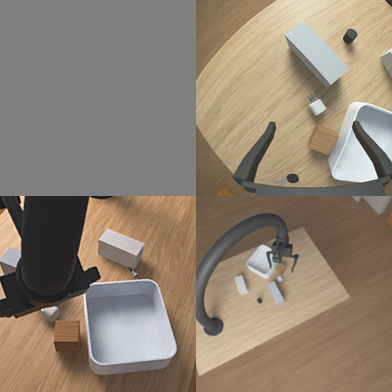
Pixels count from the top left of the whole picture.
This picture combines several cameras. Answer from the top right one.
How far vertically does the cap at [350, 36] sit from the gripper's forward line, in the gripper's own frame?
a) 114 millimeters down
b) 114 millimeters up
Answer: b
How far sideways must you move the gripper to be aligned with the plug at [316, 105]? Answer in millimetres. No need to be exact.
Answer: 7 millimeters to the right.
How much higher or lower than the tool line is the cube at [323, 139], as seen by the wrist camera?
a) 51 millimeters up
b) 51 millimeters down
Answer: b
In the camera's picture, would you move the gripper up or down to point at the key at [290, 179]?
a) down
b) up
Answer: a
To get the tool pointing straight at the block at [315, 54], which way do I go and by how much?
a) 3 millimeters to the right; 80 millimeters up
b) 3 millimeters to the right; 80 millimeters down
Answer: a
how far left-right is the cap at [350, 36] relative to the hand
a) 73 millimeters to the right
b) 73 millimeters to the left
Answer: a
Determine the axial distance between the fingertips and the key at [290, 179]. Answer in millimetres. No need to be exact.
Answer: 5 millimeters.
